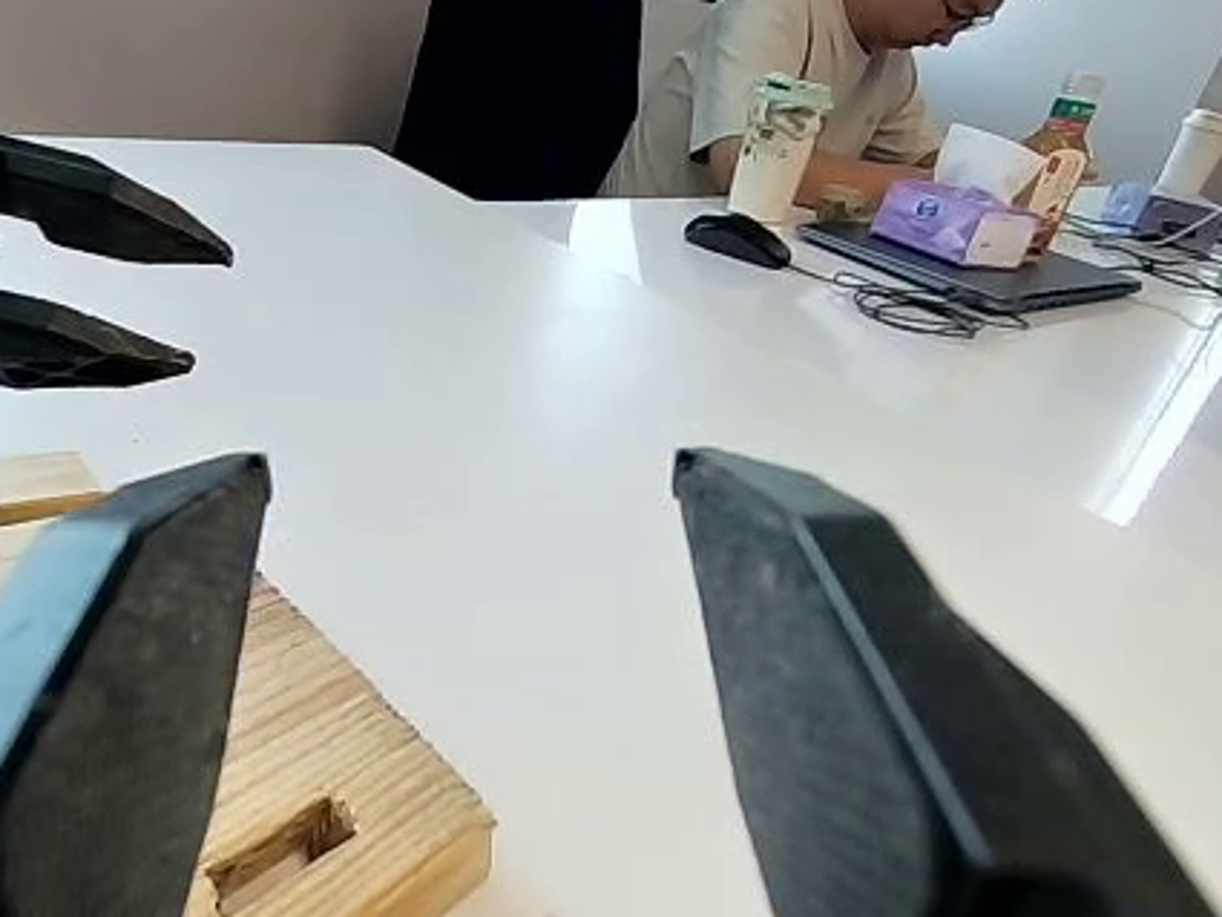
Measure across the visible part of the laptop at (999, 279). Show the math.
True size ≈ 24.4 cm
Opposite edges: (846, 257), (1122, 297)
Apparent size = √((1122 − 846)² + (297 − 257)²) = 279 px
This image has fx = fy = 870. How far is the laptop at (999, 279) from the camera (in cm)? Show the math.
Distance = focal length × true size / apparent size = 870 × 24.4 / 279 = 76.1 cm
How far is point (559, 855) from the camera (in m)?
0.227
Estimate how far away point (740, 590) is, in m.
0.084
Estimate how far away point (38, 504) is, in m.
0.291
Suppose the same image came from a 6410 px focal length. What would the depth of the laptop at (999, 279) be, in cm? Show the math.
Distance = focal length × true size / apparent size = 6410 × 24.4 / 279 = 560.6 cm
